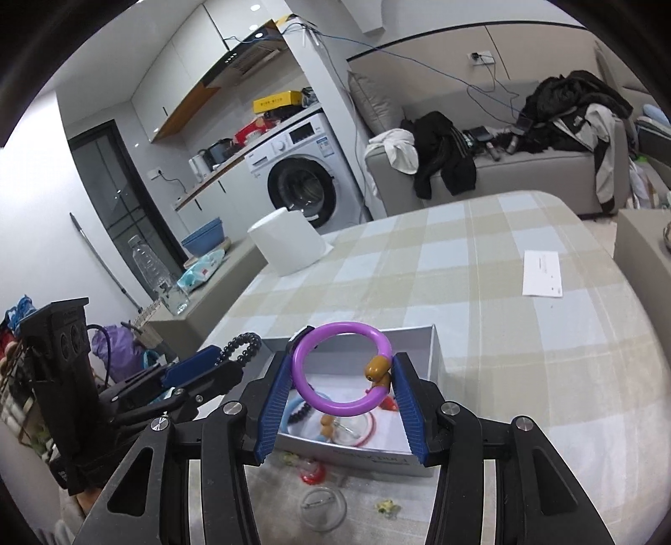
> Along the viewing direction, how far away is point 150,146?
170.0 centimeters
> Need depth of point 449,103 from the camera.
116.4 centimeters
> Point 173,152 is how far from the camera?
194.4 centimeters
